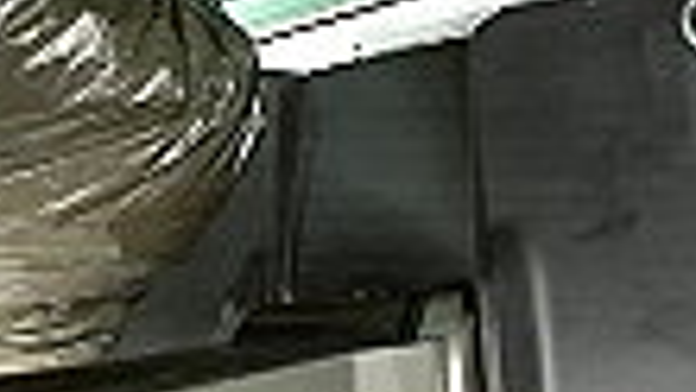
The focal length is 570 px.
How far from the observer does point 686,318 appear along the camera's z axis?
0.329 m

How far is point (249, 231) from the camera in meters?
0.541

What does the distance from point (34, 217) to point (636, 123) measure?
344 millimetres

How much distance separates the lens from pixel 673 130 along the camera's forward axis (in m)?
0.352

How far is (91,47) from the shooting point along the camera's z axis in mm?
256

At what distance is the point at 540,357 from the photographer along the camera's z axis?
346mm

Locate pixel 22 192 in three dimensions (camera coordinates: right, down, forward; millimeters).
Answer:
(-142, -1, 256)

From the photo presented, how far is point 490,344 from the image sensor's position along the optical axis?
35.0cm

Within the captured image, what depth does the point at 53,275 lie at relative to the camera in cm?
28.5

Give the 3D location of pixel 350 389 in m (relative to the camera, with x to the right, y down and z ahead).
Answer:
(0.001, 0.081, 0.234)

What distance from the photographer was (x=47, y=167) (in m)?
0.257

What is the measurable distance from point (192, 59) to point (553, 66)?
0.239 metres

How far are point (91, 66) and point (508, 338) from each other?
0.903ft

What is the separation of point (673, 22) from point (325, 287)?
0.305 meters

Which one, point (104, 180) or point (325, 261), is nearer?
point (104, 180)

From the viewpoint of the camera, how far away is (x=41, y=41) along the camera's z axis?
246mm

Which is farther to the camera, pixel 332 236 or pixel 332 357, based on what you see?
pixel 332 236

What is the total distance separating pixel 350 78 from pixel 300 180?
0.335ft

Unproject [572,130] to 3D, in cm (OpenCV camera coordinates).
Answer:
(14.8, -4.4, 37.4)

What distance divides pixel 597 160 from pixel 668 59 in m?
0.077

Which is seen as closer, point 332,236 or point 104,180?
point 104,180
